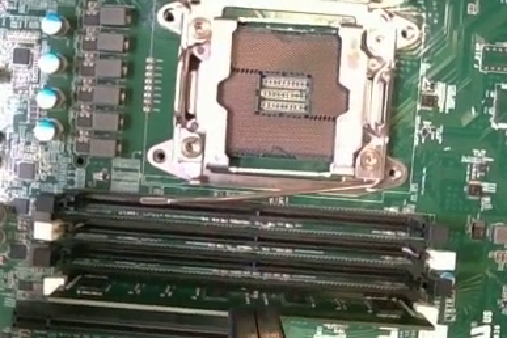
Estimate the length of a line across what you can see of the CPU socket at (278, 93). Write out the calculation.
Physical span ≈ 8.3 cm
Opposite edges: (176, 86), (389, 102)
Span in the image = √((389 − 176)² + (102 − 86)²) = 214 px
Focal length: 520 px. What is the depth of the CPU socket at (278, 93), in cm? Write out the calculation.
Distance from the camera = focal length × physical span ÷ span in the image = 520 × 8.3 ÷ 214 = 20.2 cm
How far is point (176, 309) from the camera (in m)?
0.180
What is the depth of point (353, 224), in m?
0.204
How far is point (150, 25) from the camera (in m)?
0.207
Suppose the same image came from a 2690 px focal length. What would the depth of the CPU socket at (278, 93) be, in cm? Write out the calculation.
Distance from the camera = focal length × physical span ÷ span in the image = 2690 × 8.3 ÷ 214 = 104.3 cm
